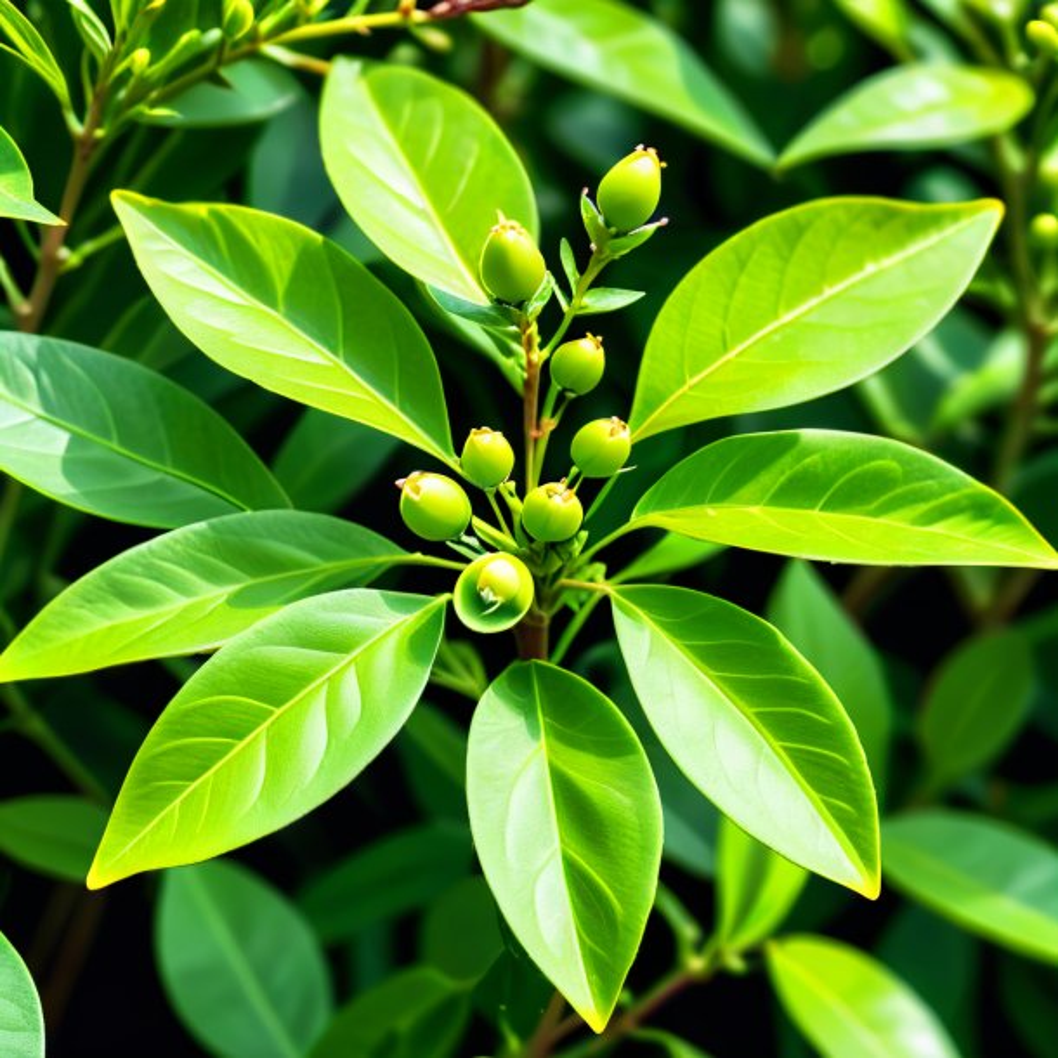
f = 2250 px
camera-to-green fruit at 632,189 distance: 15.1 inches
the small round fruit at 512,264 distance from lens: 15.0 inches
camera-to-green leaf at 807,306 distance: 16.3 inches
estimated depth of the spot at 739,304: 16.4 inches
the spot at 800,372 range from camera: 16.2 inches
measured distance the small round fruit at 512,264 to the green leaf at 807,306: 2.5 inches
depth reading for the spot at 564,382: 15.5 inches
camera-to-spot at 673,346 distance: 16.5 inches
